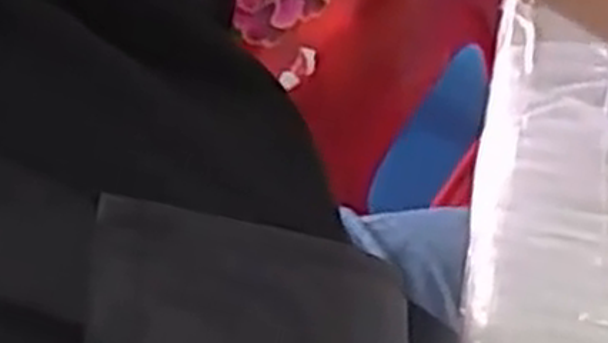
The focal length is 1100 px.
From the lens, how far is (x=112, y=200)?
22.0 centimetres

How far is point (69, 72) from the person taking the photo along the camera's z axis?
0.724ft

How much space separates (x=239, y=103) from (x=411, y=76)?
0.56m

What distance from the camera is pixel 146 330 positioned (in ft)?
0.70

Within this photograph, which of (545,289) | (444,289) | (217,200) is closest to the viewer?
(217,200)

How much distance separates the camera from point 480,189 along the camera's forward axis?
16.51 inches

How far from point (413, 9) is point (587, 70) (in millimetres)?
365

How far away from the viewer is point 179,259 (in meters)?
0.23

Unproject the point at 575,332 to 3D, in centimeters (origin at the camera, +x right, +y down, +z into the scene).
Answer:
(9.7, 5.7, 38.2)

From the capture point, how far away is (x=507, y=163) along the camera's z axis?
1.366ft

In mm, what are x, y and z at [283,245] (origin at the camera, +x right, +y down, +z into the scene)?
(-4, 16, 249)

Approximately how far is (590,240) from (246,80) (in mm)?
182

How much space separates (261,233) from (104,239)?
40mm

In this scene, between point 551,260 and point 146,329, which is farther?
point 551,260

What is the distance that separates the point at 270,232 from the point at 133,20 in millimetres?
53

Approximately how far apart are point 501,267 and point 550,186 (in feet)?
0.12

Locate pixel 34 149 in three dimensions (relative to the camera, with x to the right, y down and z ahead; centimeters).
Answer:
(-4.9, -0.4, 21.2)

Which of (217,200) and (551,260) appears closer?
(217,200)

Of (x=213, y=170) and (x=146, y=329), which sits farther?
(x=213, y=170)

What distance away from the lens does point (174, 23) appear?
0.793 feet

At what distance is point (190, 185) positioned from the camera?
0.23 metres

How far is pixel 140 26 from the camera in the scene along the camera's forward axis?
0.23 meters

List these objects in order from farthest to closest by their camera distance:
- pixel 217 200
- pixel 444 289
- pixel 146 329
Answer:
pixel 444 289 → pixel 217 200 → pixel 146 329
